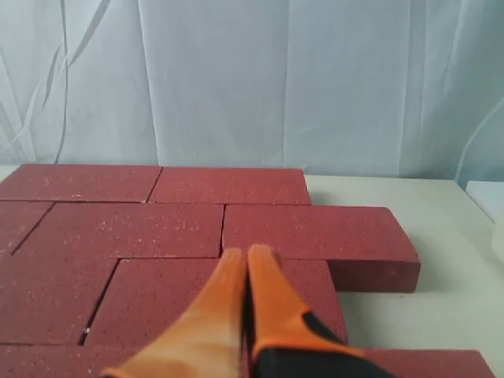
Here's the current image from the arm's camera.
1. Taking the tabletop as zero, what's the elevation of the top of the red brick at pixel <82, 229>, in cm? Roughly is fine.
Around 5 cm.
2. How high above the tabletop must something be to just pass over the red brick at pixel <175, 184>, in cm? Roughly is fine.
Around 5 cm.
